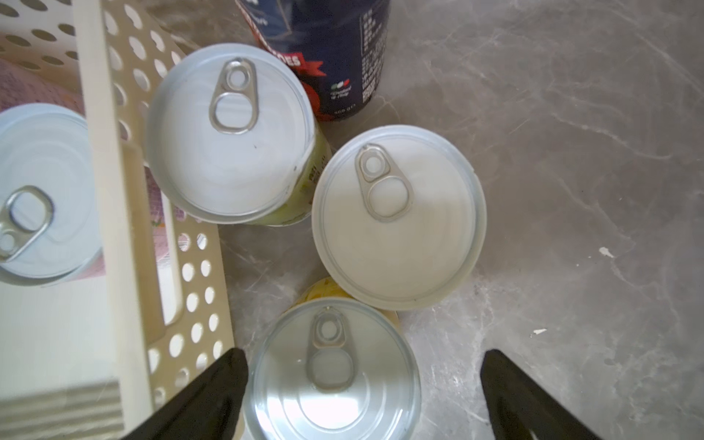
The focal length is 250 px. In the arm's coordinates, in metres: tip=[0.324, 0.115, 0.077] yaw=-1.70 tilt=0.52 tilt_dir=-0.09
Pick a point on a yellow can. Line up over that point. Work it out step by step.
Yellow can: at (330, 381)
Spot straight below the gripper: (361, 349)
Offset right in the picture ≈ -0.014 m
Offset up in the picture ≈ -0.012 m
Picture right, in the arm's axes = (cos(yaw), sin(yaw)) = (cos(-1.70), sin(-1.70)) = (-0.129, -0.992)
Picture up, in the arm's axes = (-sin(yaw), cos(yaw)) = (0.992, -0.129)
Move = offset right × picture right + offset up × picture up = -0.014 × (-0.129, -0.992) + (-0.012) × (0.992, -0.129) = (-0.010, 0.015) m
Target = tip + move = (0.324, 0.115) + (-0.010, 0.015) = (0.314, 0.130) m
Length of the move = √((-0.010)² + 0.015²) = 0.018 m
Lined up before the move (within 0.02 m)? 0.018 < 0.02, so yes
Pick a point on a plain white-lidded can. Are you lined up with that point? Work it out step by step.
Plain white-lidded can: at (398, 217)
Spot straight below the gripper: (361, 349)
Offset right in the picture ≈ 0.015 m
Offset up in the picture ≈ 0.053 m
Picture right, in the arm's axes = (cos(yaw), sin(yaw)) = (cos(-1.70), sin(-1.70)) = (-0.129, -0.992)
Picture up, in the arm's axes = (-sin(yaw), cos(yaw)) = (0.992, -0.129)
Move = offset right × picture right + offset up × picture up = 0.015 × (-0.129, -0.992) + 0.053 × (0.992, -0.129) = (0.051, -0.022) m
Target = tip + move = (0.324, 0.115) + (0.051, -0.022) = (0.375, 0.093) m
Length of the move = √(0.051² + (-0.022)²) = 0.056 m
Lined up (within 0.02 m)? 0.056 ≥ 0.02, so no
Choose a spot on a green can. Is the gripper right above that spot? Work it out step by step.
Green can: at (232, 133)
Spot straight below the gripper: (361, 349)
Offset right in the picture ≈ -0.058 m
Offset up in the picture ≈ 0.088 m
Picture right, in the arm's axes = (cos(yaw), sin(yaw)) = (cos(-1.70), sin(-1.70)) = (-0.129, -0.992)
Picture up, in the arm's axes = (-sin(yaw), cos(yaw)) = (0.992, -0.129)
Move = offset right × picture right + offset up × picture up = -0.058 × (-0.129, -0.992) + 0.088 × (0.992, -0.129) = (0.095, 0.046) m
Target = tip + move = (0.324, 0.115) + (0.095, 0.046) = (0.419, 0.161) m
Length of the move = √(0.095² + 0.046²) = 0.106 m
Lined up (within 0.02 m)? 0.106 ≥ 0.02, so no
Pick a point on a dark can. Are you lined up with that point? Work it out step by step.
Dark can: at (334, 57)
Spot straight below the gripper: (361, 349)
Offset right in the picture ≈ -0.012 m
Offset up in the picture ≈ 0.118 m
Picture right, in the arm's axes = (cos(yaw), sin(yaw)) = (cos(-1.70), sin(-1.70)) = (-0.129, -0.992)
Picture up, in the arm's axes = (-sin(yaw), cos(yaw)) = (0.992, -0.129)
Move = offset right × picture right + offset up × picture up = -0.012 × (-0.129, -0.992) + 0.118 × (0.992, -0.129) = (0.119, -0.003) m
Target = tip + move = (0.324, 0.115) + (0.119, -0.003) = (0.443, 0.112) m
Length of the move = √(0.119² + (-0.003)²) = 0.119 m
Lined up (within 0.02 m)? 0.119 ≥ 0.02, so no
